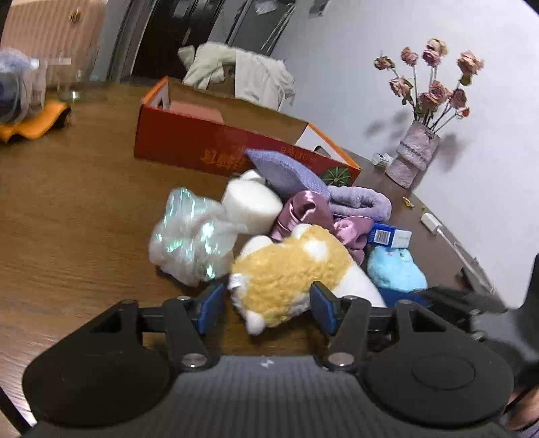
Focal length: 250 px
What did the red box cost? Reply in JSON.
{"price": null, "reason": "can't tell from the photo"}

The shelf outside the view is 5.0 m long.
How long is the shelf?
The shelf is 5.0 m long.

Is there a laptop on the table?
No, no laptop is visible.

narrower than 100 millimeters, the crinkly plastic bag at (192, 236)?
yes

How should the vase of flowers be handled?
Gently, keeping it upright.

